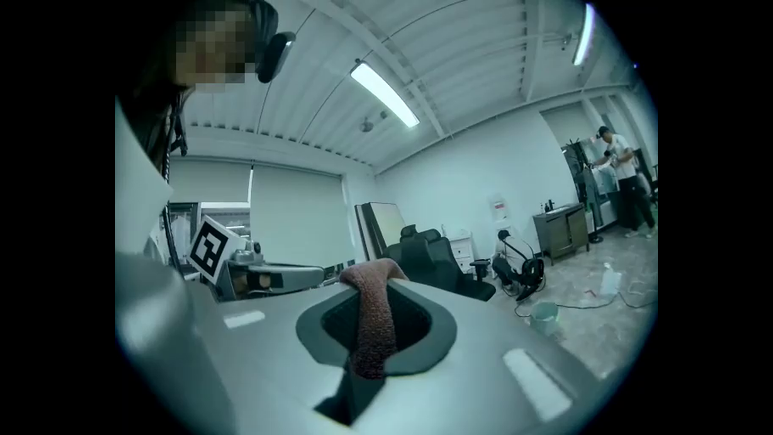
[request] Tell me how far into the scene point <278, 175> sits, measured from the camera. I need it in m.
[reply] 1.83 m
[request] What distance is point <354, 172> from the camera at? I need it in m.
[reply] 3.01 m
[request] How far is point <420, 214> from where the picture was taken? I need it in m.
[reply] 2.84 m
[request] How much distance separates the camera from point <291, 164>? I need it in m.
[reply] 2.02 m
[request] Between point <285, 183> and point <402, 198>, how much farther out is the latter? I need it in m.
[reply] 1.24 m
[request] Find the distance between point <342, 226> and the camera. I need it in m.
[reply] 2.59 m
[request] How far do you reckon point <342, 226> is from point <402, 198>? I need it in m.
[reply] 1.56 m
